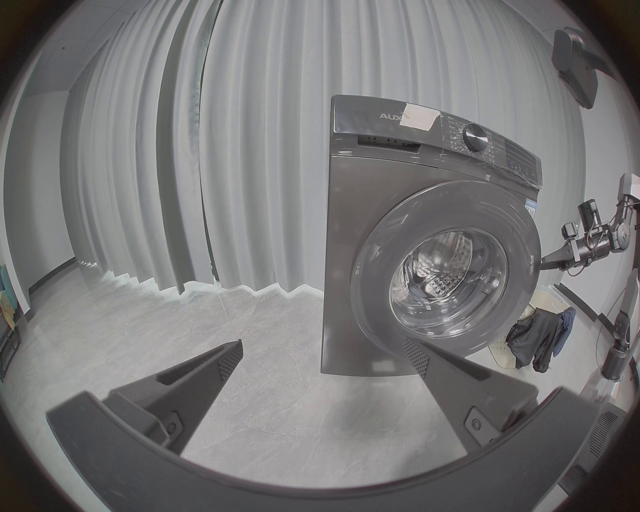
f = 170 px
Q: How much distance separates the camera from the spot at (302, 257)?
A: Approximately 102.6 centimetres.
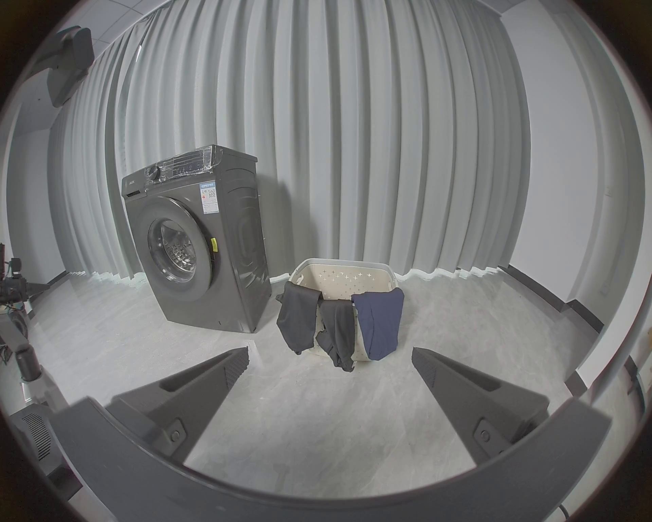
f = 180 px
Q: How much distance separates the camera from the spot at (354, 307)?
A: Approximately 55.6 centimetres.
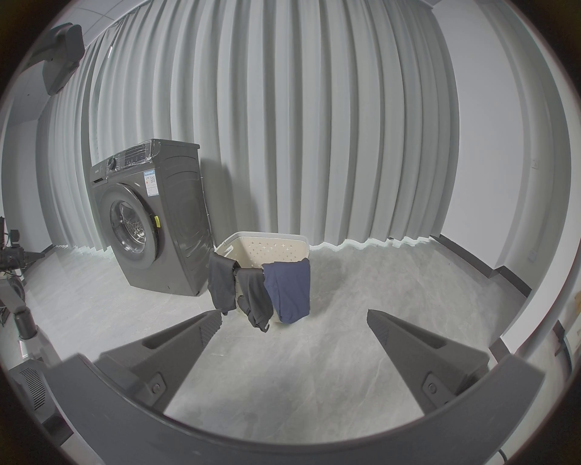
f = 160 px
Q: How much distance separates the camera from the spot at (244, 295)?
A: Approximately 55.2 centimetres.
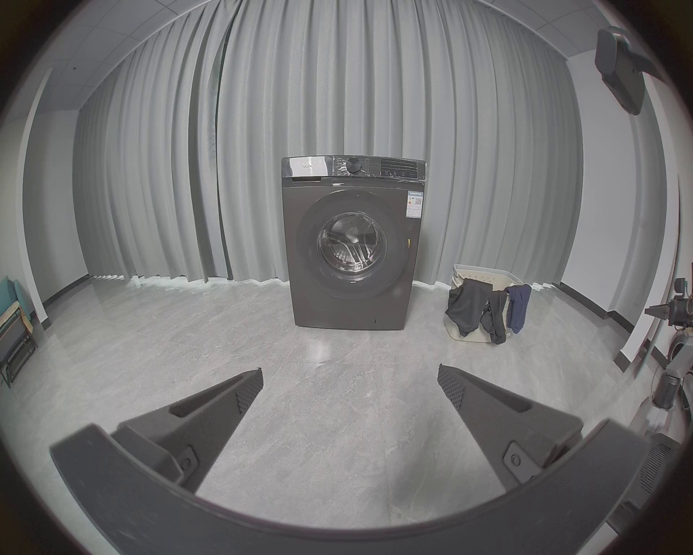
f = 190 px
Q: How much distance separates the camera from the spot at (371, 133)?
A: Approximately 106.3 centimetres.
